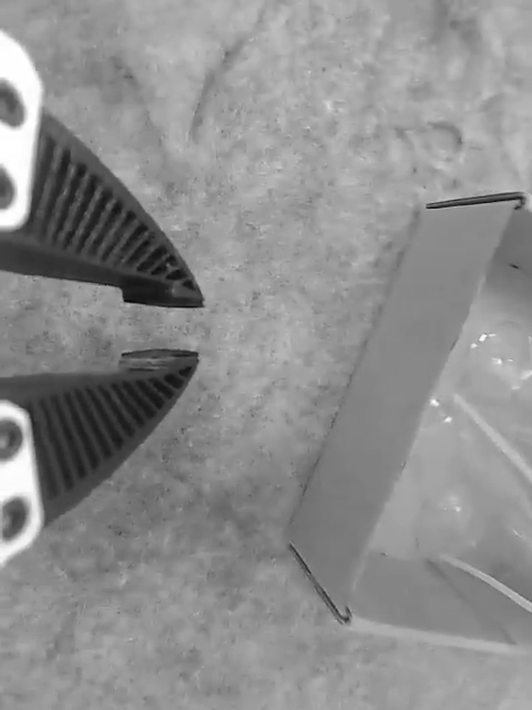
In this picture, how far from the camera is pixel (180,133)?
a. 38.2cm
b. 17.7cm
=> b
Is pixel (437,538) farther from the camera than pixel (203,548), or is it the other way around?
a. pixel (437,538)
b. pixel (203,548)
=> a
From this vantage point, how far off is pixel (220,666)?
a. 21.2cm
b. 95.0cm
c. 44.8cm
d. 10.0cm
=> a
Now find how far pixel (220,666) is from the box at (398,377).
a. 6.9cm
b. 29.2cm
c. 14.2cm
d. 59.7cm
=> c
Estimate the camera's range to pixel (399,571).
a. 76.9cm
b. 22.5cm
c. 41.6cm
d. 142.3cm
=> b
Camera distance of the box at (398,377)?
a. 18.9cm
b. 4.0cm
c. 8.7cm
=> a
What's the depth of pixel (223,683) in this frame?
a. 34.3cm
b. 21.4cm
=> b
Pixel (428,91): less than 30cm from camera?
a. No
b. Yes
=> b
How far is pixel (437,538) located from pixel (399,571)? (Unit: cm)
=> 3.3cm
